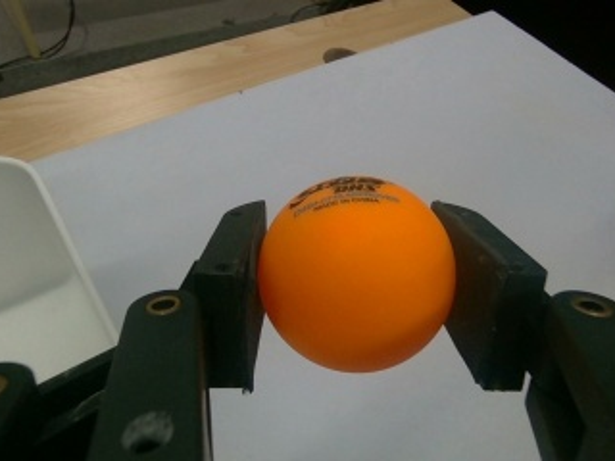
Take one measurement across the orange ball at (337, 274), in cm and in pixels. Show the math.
Physical span ≈ 4.1 cm
Endpoints: (258, 274), (454, 274)
Span in pixels = 454 - 258 = 196 px
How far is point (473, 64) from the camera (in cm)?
47.5
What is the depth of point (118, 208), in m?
0.295
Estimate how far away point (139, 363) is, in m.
0.059
